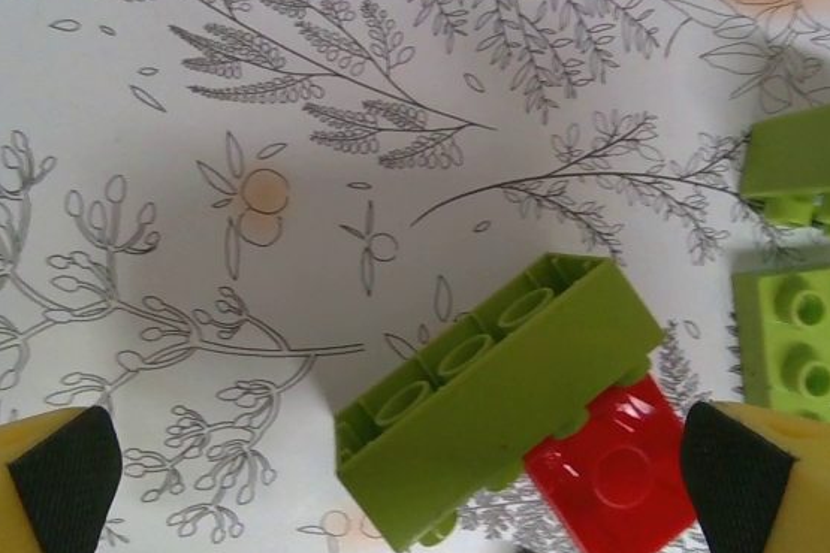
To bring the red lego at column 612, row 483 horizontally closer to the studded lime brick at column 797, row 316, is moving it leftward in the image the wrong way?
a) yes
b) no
a
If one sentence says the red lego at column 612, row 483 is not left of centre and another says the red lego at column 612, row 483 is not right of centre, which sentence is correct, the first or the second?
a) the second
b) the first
b
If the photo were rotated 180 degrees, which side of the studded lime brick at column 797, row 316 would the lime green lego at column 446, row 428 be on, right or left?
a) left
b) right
b
